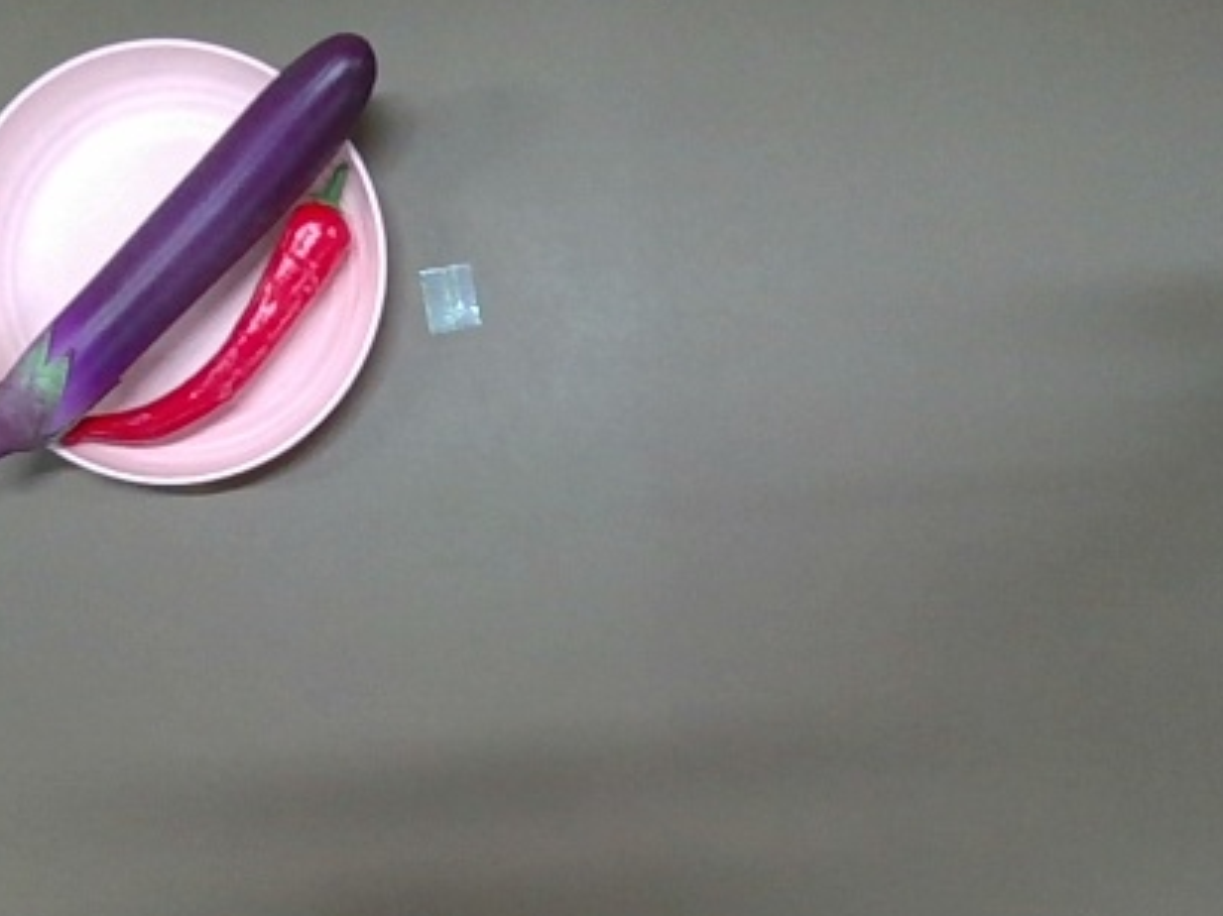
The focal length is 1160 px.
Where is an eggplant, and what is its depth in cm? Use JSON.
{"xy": [266, 162], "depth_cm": 48.8}
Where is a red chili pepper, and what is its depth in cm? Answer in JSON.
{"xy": [313, 245], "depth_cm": 51.6}
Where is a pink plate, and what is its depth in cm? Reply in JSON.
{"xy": [102, 135], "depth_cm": 53.0}
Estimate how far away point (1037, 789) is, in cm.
55.3
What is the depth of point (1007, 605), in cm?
54.7
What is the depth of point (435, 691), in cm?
55.3
